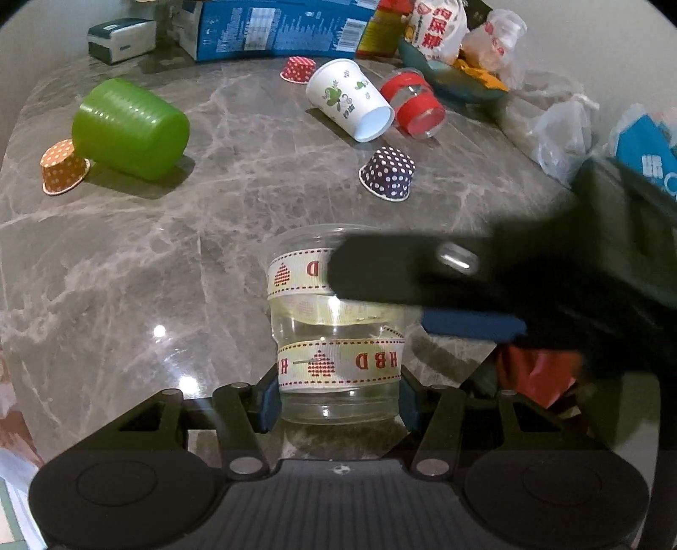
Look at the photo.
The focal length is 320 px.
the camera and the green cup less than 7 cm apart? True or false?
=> false
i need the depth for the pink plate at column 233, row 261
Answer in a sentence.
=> I can't spot any pink plate.
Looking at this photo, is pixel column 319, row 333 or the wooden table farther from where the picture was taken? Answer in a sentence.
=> The camera can't see the wooden table from here.
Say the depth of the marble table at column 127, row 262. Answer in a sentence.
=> The marble table at column 127, row 262 lies at roughly 16.5 cm from the camera.
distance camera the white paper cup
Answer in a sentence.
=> The camera is separated from the white paper cup by 25.8 cm.
